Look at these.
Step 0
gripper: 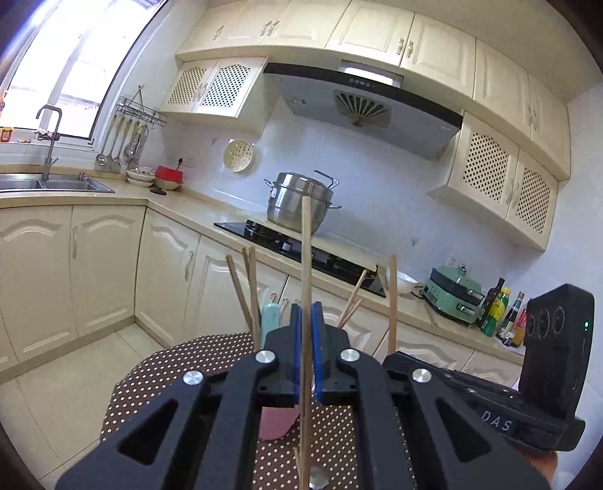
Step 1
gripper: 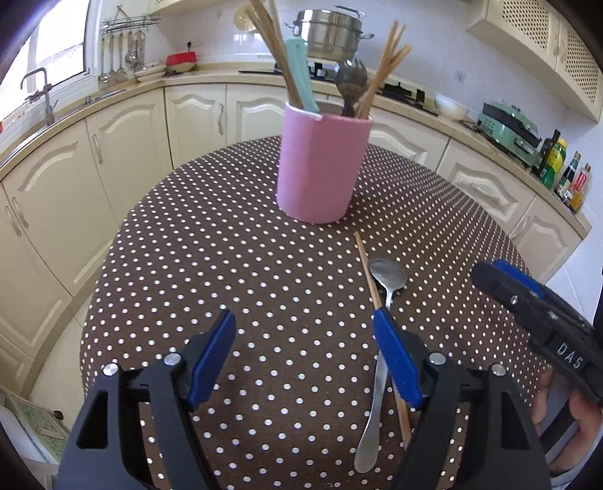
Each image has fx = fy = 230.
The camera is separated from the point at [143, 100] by 680 mm.
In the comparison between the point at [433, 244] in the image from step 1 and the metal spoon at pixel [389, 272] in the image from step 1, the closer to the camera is the metal spoon at pixel [389, 272] in the image from step 1.
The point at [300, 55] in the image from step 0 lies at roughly 893 mm from the camera.
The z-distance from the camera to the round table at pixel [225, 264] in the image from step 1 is 182 mm.
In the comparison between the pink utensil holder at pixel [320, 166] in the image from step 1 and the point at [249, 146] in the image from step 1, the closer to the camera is the pink utensil holder at pixel [320, 166] in the image from step 1.
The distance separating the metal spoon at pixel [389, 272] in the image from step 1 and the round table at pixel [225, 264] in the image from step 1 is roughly 138 mm.
